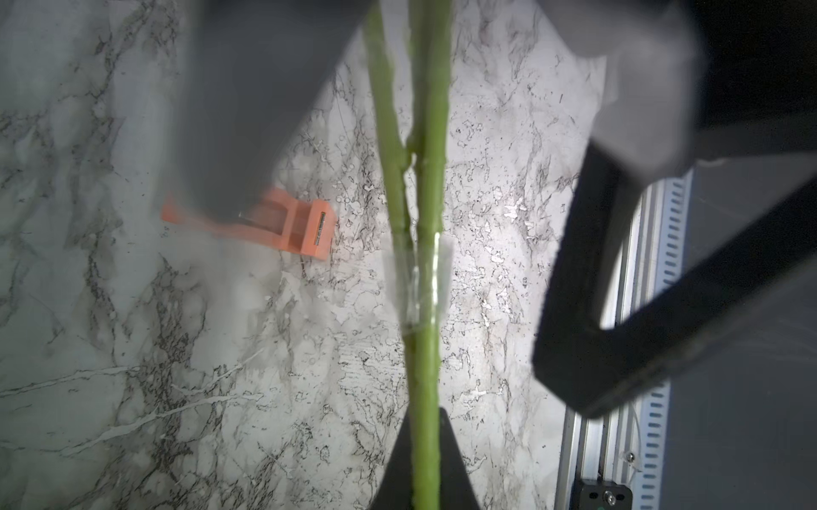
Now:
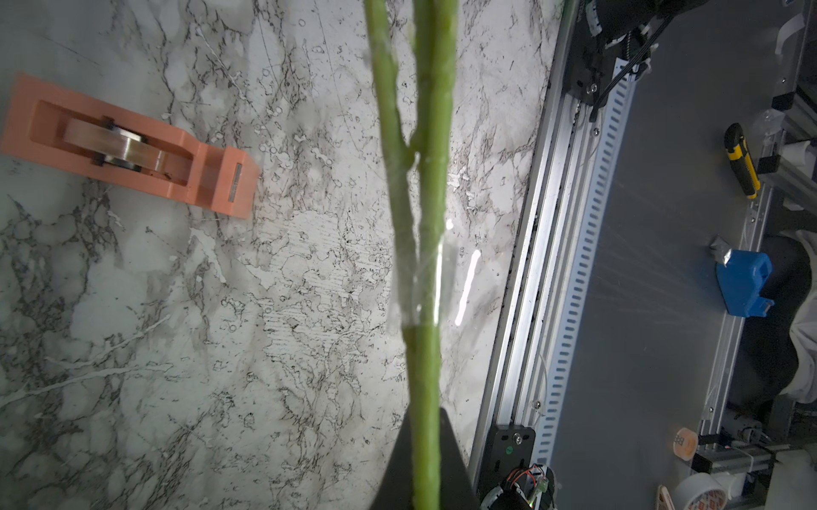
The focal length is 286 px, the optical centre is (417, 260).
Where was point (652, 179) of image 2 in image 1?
[741, 192]
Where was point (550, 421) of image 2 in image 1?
[649, 480]
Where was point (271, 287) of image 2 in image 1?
[345, 321]
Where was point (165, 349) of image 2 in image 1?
[258, 379]
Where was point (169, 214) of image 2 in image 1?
[266, 260]
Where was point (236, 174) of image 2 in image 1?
[321, 221]
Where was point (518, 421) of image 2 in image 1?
[609, 476]
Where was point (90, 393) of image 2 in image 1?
[200, 418]
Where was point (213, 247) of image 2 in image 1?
[298, 286]
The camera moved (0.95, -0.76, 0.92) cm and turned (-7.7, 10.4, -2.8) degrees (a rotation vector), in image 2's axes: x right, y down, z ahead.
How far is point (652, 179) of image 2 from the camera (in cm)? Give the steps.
In image 1: (741, 192)
Lens distortion: small
Corrected for the turn = (741, 192) rotated by (7.7, -10.4, 2.8) degrees = (653, 178)
Disparity in x = 653 - 652 = 1 px, too small to triangulate
Depth ~ 43.6 cm
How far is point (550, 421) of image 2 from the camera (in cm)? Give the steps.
In image 1: (649, 480)
Lens distortion: small, but non-square pixels can throw off triangulation
Depth ~ 39.5 cm
